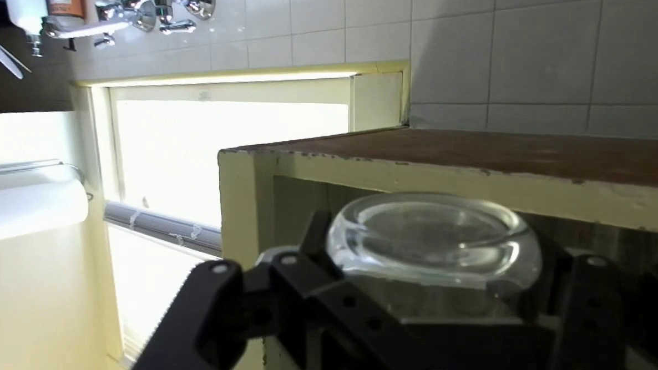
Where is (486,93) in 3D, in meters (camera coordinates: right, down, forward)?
(0.197, -0.114, 0.503)

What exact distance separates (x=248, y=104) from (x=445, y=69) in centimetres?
45.9

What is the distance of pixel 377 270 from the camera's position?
0.133m

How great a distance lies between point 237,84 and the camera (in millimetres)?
854

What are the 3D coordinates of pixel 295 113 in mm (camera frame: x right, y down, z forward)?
(-64, -136, 774)

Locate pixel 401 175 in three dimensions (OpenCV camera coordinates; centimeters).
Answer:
(4.7, -0.6, 26.1)

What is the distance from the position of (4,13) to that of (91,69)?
26.1 cm

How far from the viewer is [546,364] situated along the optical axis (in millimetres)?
78

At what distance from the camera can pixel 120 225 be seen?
47.49 inches

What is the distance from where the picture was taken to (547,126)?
469 millimetres

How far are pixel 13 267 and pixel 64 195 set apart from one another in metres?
0.233

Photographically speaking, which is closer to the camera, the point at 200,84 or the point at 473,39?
the point at 473,39

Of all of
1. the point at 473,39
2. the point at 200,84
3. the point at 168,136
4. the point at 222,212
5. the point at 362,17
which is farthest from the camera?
the point at 168,136

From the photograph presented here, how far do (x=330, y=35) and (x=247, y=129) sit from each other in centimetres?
31.8

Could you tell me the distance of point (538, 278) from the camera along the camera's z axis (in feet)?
0.406

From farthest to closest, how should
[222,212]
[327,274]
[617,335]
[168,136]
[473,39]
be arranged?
[168,136] > [473,39] > [222,212] > [327,274] > [617,335]

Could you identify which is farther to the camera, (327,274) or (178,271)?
(178,271)

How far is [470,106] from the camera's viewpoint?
519 mm

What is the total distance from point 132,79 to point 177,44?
228mm

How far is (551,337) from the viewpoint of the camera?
85 mm

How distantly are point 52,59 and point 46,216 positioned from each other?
0.507 m

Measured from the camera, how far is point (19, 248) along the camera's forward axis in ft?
3.763

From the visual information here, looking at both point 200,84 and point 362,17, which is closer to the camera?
point 362,17
